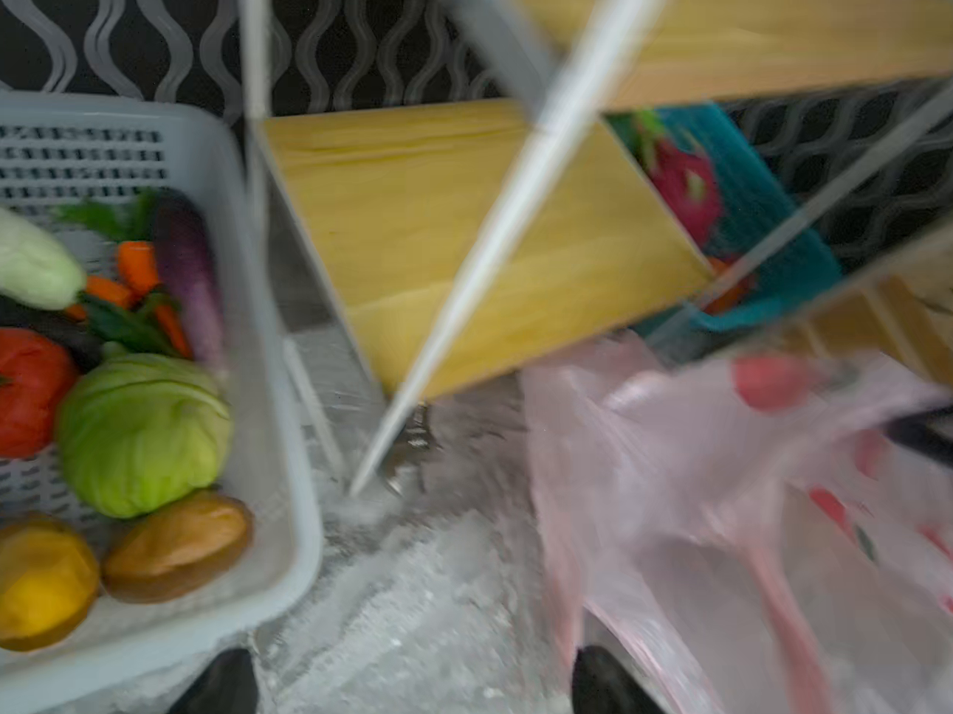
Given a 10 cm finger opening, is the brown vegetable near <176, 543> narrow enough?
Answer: yep
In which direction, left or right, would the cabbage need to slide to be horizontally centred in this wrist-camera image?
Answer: right
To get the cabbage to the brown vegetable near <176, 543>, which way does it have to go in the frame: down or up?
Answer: down
